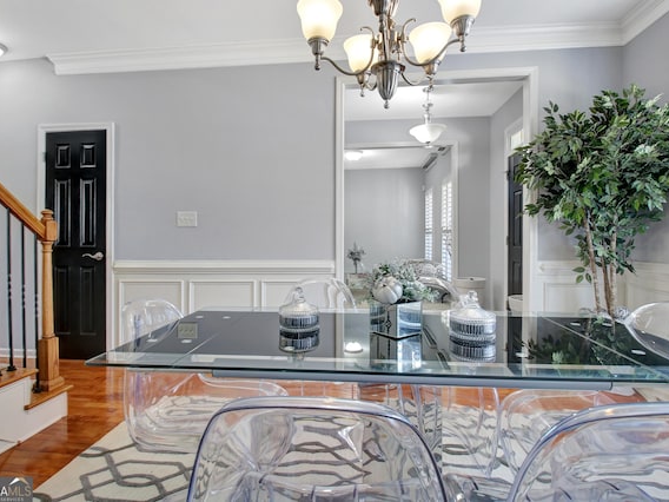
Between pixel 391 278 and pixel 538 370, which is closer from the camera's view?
pixel 538 370

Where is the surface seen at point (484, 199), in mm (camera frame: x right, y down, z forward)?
(2029, -692, 5145)

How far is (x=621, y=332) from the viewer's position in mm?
1548

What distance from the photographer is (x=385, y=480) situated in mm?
888

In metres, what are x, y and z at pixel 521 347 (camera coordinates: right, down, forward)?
(0.66, 0.34, 1.34)

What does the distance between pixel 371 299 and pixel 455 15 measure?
1.24m

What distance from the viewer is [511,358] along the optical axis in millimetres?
1216

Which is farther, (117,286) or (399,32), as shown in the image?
(117,286)

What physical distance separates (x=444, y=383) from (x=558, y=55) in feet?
10.1

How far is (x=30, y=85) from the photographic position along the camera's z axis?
11.3 feet

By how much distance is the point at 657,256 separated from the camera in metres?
2.65

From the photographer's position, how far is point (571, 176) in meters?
2.54

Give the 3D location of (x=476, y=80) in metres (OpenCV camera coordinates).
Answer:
(1.16, -1.39, 3.11)

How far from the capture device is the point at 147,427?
4.60 ft

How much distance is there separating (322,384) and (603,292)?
7.54ft

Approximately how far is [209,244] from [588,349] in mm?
2831

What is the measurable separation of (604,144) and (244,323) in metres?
2.46

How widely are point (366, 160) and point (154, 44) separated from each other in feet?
17.4

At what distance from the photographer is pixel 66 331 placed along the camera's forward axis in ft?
11.4

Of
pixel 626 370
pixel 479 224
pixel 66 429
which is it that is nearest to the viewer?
pixel 626 370

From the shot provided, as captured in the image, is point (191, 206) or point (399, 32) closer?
point (399, 32)

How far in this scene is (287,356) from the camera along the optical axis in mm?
1248

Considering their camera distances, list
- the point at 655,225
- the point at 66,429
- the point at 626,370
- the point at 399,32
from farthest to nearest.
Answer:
the point at 655,225 → the point at 66,429 → the point at 399,32 → the point at 626,370
